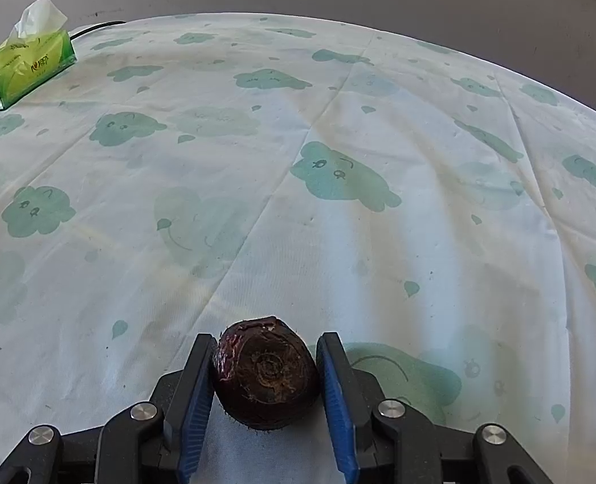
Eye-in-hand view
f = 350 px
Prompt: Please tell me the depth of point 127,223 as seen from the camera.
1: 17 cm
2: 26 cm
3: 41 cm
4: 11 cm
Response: 1

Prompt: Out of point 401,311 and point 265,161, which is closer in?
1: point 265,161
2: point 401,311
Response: 2

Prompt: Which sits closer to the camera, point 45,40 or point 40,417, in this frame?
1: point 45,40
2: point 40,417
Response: 2

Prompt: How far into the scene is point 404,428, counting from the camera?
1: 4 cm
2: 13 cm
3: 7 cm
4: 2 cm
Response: 3

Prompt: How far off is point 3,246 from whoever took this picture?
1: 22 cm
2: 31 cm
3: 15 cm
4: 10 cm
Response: 3

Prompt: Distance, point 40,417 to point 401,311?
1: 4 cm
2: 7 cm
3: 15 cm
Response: 3

